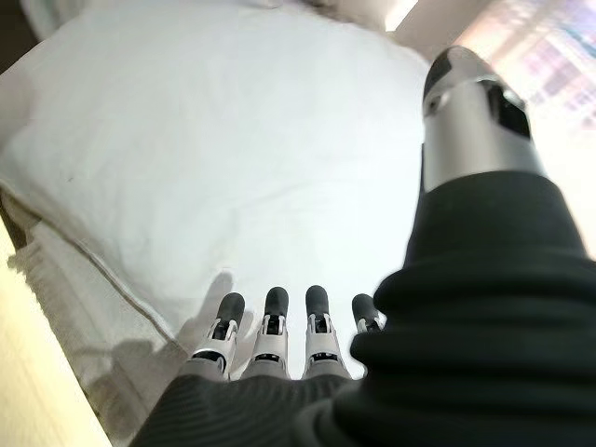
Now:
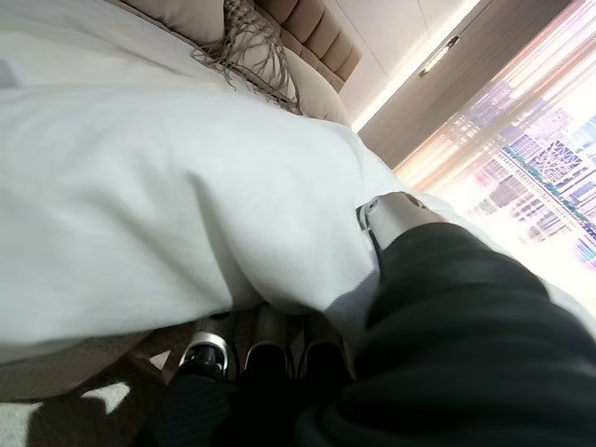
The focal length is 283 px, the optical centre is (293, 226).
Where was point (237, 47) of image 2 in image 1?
out of view
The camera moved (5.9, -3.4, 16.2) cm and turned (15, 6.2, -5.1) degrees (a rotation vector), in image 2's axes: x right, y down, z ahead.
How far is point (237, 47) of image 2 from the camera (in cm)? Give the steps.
Match in image 1: out of view, so can't triangulate
Estimated depth ≈ 97.7 cm
